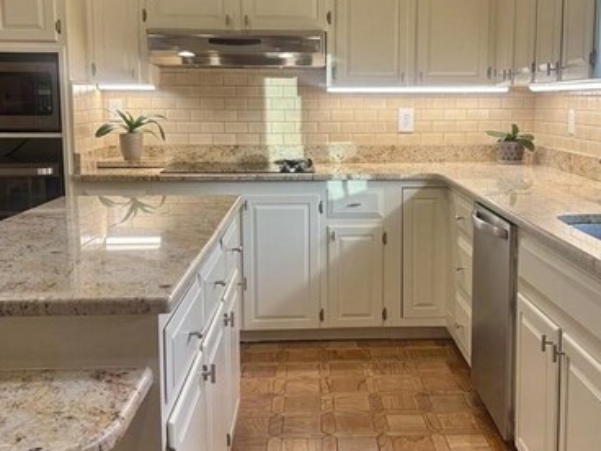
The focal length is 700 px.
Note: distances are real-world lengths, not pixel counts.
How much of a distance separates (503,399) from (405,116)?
6.91 feet

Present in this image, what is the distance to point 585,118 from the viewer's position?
131 inches

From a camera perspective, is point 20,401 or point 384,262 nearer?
point 20,401

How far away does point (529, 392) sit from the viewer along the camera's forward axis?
88.9 inches

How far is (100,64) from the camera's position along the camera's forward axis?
12.7 feet

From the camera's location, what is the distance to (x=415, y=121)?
419cm

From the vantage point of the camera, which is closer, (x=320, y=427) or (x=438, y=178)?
(x=320, y=427)

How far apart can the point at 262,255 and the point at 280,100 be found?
3.35 feet

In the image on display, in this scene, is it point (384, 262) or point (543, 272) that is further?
point (384, 262)

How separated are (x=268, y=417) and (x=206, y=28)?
82.8 inches

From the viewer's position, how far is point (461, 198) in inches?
129

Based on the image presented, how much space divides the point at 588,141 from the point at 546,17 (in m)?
0.67

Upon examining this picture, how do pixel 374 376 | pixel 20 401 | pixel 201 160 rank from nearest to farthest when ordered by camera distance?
pixel 20 401, pixel 374 376, pixel 201 160

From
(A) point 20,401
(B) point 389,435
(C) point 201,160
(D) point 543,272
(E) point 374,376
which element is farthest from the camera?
(C) point 201,160

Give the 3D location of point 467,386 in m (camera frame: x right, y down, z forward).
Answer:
(0.77, 0.74, 3.18)

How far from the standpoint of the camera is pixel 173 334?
4.90ft

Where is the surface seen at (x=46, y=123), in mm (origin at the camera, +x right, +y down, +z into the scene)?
(-1281, -520, 3639)

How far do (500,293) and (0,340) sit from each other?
68.2 inches

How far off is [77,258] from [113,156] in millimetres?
2737

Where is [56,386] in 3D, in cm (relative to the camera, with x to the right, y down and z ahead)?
(-42, 28, 126)

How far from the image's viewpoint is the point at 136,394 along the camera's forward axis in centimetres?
124

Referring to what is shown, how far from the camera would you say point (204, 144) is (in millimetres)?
4207

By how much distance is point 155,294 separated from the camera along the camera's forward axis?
1.35 meters
